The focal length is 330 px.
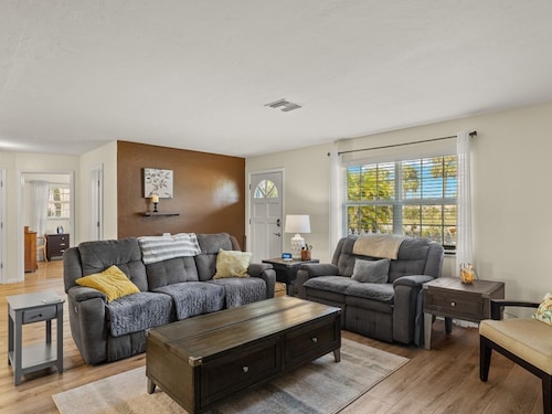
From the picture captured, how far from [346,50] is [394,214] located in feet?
9.09

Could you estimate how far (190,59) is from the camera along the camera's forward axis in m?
2.45

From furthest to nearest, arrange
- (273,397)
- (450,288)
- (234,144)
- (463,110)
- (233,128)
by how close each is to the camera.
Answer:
(234,144), (233,128), (463,110), (450,288), (273,397)

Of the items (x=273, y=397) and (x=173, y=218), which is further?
(x=173, y=218)

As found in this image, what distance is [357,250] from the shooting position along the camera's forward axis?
4.24 metres

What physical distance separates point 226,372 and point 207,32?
82.7 inches

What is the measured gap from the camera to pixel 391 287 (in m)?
3.49

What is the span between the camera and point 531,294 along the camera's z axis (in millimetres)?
3231

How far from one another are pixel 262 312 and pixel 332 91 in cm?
207

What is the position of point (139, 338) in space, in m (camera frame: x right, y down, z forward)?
(-1.28, 1.25, 3.27)

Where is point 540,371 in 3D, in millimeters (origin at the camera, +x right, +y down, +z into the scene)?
(1636, 1019, 1928)

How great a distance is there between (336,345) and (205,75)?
2486mm

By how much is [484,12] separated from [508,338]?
82.1 inches

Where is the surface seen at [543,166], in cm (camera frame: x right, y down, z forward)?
(271, -41, 318)

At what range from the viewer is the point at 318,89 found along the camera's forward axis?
9.88ft

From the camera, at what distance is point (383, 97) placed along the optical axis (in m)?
3.17

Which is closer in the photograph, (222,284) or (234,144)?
(222,284)

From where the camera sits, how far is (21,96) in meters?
3.31

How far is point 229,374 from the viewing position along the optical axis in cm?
213

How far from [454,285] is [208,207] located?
14.6 feet

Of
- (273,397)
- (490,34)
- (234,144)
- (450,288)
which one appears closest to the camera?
(490,34)

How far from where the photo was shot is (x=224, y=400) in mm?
2086
